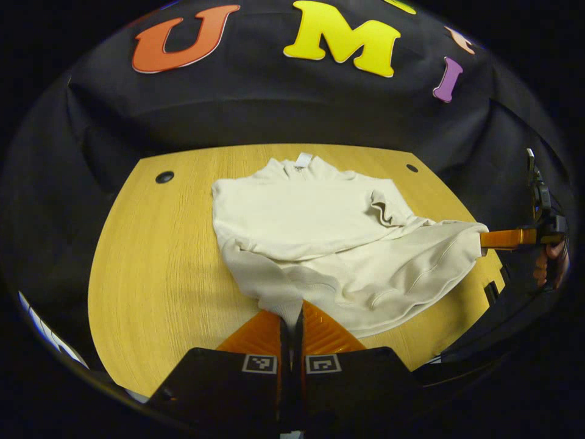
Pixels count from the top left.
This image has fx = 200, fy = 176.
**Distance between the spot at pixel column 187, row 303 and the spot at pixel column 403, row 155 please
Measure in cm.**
84.8

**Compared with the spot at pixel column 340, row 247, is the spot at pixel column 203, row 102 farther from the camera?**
yes

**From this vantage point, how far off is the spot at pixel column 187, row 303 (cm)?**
21.3

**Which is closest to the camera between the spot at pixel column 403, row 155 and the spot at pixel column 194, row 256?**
spot at pixel column 194, row 256

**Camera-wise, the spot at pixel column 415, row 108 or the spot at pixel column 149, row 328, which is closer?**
spot at pixel column 149, row 328

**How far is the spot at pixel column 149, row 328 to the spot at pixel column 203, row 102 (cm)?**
59.9

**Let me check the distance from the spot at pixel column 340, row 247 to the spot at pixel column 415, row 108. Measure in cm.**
63.5

